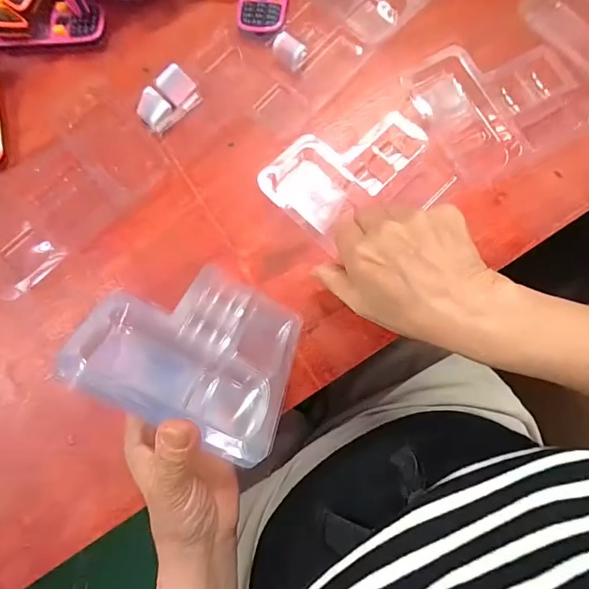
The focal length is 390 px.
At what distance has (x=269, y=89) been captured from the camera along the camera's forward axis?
356 mm

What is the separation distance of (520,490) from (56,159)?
0.425 meters

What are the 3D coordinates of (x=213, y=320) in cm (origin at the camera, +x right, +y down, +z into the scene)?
(-6.0, 2.0, 29.0)

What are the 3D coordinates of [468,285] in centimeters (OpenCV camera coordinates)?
(10.2, -0.5, 22.8)

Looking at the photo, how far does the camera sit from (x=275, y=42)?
350 mm

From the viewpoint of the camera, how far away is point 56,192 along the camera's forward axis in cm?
33.8

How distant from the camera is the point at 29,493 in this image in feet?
0.998

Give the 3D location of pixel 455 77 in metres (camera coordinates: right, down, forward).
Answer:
(0.139, -0.187, 0.338)

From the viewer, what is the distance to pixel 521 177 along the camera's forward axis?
33.7 cm

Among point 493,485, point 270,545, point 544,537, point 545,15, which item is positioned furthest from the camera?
point 545,15

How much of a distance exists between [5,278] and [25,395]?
0.329 feet

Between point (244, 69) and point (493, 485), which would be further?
point (244, 69)

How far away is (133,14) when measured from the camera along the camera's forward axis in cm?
37.6

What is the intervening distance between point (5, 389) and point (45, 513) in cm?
10.3

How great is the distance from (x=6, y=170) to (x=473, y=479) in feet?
1.416

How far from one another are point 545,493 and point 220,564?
200 mm

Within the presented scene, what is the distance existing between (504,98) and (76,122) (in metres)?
0.380

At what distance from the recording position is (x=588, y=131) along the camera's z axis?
338mm

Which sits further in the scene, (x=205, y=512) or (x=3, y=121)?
(x=3, y=121)

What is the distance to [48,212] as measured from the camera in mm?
339

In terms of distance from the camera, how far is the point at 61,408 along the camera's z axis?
31.8cm

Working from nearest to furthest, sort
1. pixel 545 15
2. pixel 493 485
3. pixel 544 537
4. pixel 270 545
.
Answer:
1. pixel 544 537
2. pixel 493 485
3. pixel 270 545
4. pixel 545 15

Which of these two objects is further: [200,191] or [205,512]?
[200,191]
